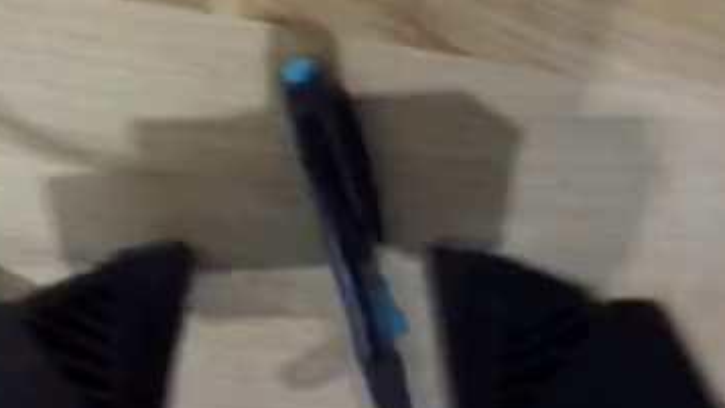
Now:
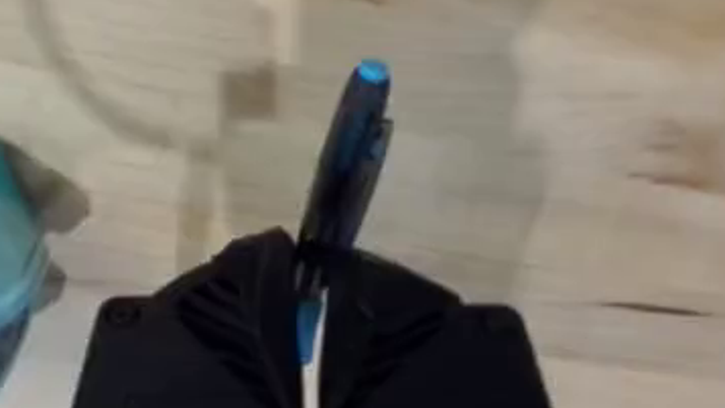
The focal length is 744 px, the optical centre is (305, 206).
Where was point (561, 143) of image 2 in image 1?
[704, 223]
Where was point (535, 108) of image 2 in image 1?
[672, 181]
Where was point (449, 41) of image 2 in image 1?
[556, 100]
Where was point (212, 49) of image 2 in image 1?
[215, 120]
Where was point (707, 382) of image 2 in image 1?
out of view
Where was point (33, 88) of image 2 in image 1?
out of view
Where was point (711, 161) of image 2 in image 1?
out of view
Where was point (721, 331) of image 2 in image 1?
out of view
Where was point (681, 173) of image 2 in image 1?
out of view
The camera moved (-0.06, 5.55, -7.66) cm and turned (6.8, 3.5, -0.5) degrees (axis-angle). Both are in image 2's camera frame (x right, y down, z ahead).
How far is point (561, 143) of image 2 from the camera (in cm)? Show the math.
In image 1: (704, 223)
Lens distortion: small
Without the rotation = (704, 223) rotated by (-6.8, -3.5, 0.5) degrees = (650, 313)
Shift in y = 313 - 143 = 170 px
Pixels from centre = 313 - 206 = 107 px
Depth = (focal length × move down - pixels from centre × move ahead) / shift = (744 × 5.55 - 107 × (-7.66)) / 170 = (4129.2 - (-819.62)) / 170 = 4948.82 / 170 = 29.1 cm
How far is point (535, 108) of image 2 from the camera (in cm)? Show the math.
In image 1: (672, 181)
Lens distortion: small
Without the rotation = (672, 181) rotated by (-6.8, -3.5, 0.5) degrees = (618, 272)
Shift in y = 272 - 108 = 164 px
Pixels from centre = 272 - 206 = 66 px
Depth = (focal length × move down - pixels from centre × move ahead) / shift = (744 × 5.55 - 66 × (-7.66)) / 164 = (4129.2 - (-505.56)) / 164 = 4634.76 / 164 = 28.3 cm
